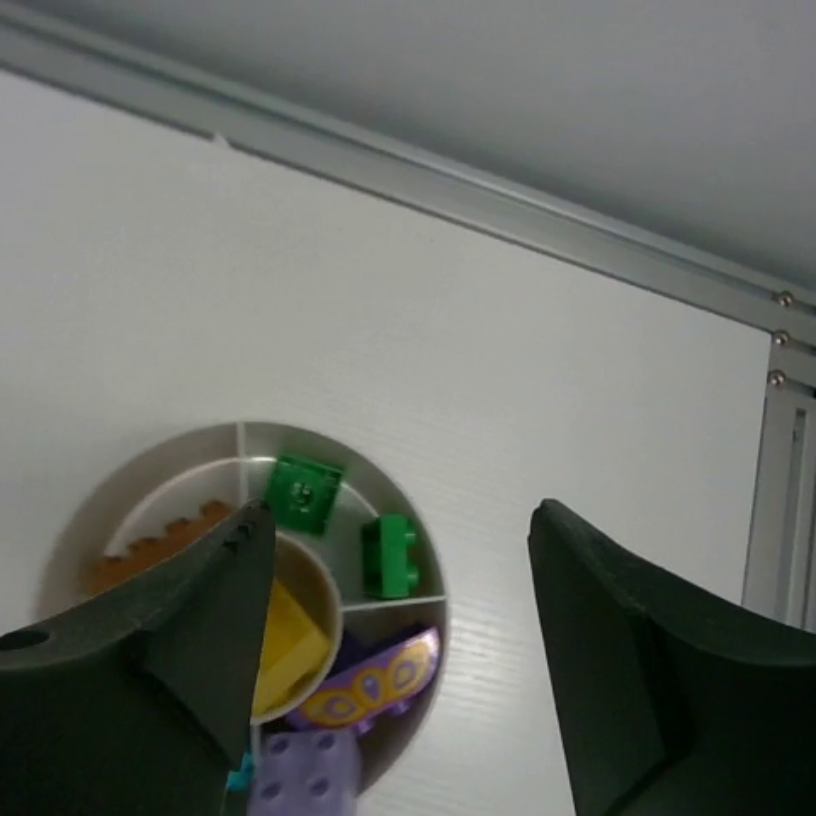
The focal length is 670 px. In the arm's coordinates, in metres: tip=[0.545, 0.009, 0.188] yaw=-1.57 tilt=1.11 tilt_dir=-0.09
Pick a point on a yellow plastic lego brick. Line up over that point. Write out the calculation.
Yellow plastic lego brick: pixel (294, 653)
Going straight down, the gripper lands at: (341, 552)
Offset right in the image ≈ -0.019 m
Offset up in the image ≈ -0.035 m
Image right, in the arm's axes = (cos(yaw), sin(yaw)) = (cos(-1.57), sin(-1.57)) = (0.001, -1.000)
Image up, in the arm's axes = (-sin(yaw), cos(yaw)) = (1.000, 0.001)
Move = offset right × image right + offset up × image up = -0.019 × (0.001, -1.000) + (-0.035) × (1.000, 0.001) = (-0.035, 0.019) m
New position = tip + move = (0.545, 0.009) + (-0.035, 0.019) = (0.510, 0.028) m
Distance to move = √((-0.035)² + 0.019²) = 0.040 m
Already lined up (within 0.02 m)? 0.040 ≥ 0.02, so no
